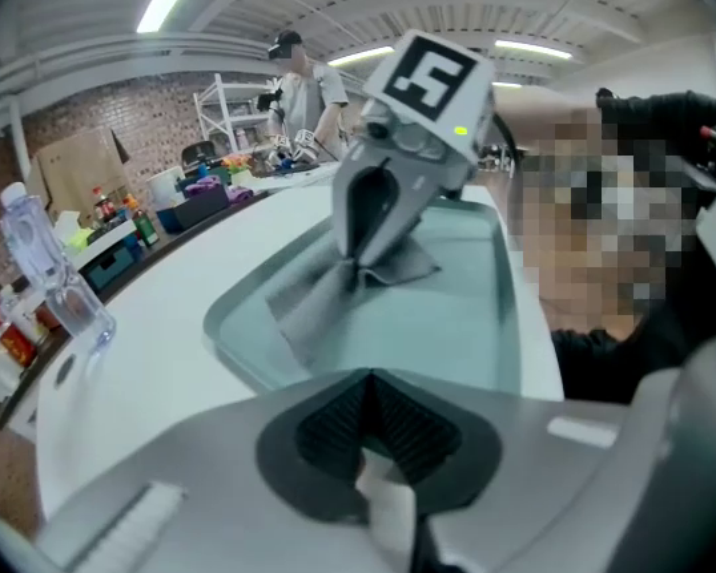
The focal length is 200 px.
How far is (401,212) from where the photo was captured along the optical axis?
0.513 ft

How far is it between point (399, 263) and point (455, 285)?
56 millimetres

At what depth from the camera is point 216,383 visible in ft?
0.397

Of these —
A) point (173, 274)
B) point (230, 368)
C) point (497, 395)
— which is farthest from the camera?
point (173, 274)

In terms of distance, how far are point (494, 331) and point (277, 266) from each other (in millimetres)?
220

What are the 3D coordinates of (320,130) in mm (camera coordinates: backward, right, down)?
(-866, -202, -816)

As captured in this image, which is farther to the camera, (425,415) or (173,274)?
(173,274)

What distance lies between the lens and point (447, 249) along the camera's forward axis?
8.38 inches

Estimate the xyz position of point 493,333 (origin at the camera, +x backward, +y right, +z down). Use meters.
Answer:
(-0.128, 0.097, 0.035)

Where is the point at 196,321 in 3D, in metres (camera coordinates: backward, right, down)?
(-0.172, -0.165, 0.038)

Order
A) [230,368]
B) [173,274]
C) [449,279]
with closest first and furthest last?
[230,368] < [449,279] < [173,274]

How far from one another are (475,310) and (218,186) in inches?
30.89

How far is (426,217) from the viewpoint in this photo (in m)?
0.281

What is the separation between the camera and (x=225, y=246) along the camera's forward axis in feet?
0.986

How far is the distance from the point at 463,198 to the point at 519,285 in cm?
25.7

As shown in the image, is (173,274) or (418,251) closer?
(418,251)

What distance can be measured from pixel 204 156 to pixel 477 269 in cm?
189.5

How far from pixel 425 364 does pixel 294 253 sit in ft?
0.634

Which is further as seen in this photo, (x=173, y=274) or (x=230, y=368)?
(x=173, y=274)

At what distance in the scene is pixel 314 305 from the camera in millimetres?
149

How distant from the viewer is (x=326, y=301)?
0.154 m

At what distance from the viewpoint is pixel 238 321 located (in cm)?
16.8

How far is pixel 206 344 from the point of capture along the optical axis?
0.486ft
